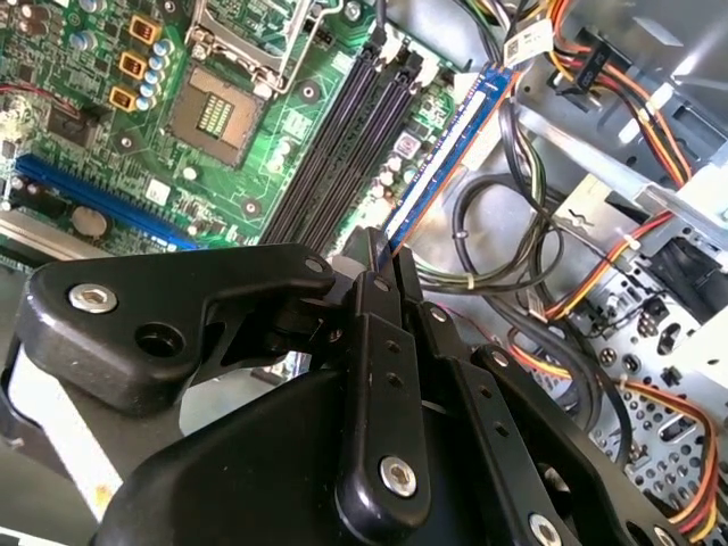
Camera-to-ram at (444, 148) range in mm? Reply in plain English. The ram at (444, 148) is at a depth of 148 mm.
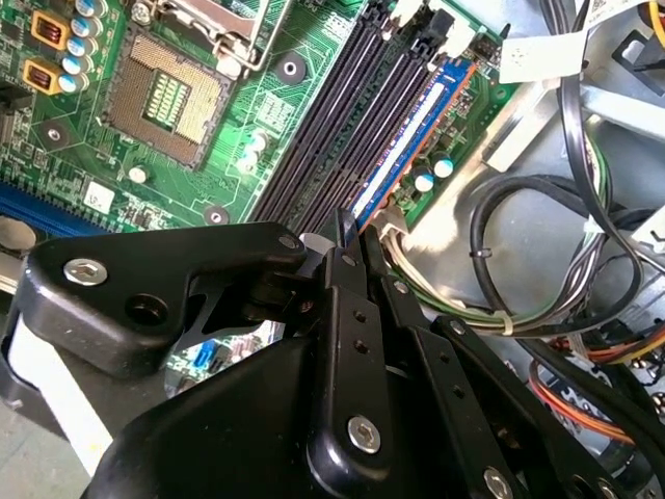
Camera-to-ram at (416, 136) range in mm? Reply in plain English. The ram at (416, 136) is at a depth of 156 mm.
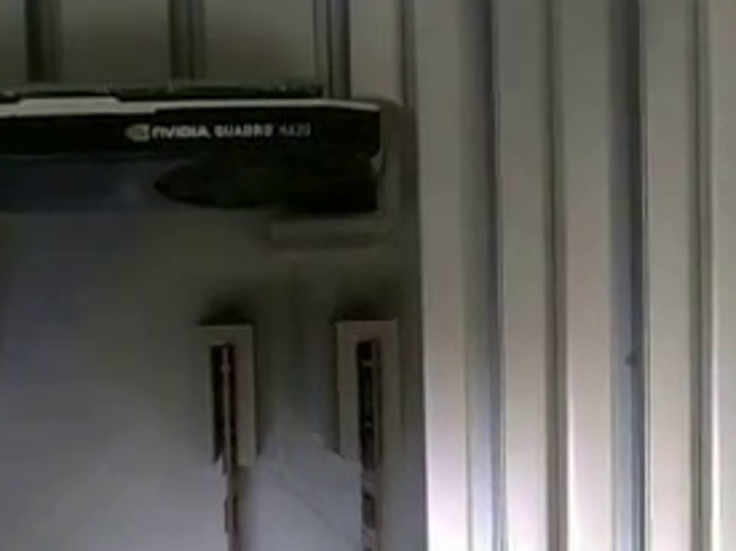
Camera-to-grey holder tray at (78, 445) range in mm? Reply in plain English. The grey holder tray at (78, 445) is at a depth of 275 mm.
